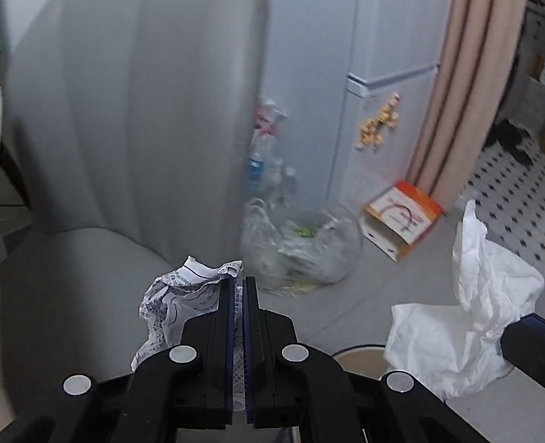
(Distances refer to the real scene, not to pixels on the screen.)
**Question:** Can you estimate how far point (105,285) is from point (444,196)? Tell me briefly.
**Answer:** Roughly 116 cm.

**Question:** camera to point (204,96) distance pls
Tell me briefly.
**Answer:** Roughly 30 cm.

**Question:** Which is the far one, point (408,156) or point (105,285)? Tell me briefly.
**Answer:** Point (408,156) is deeper.

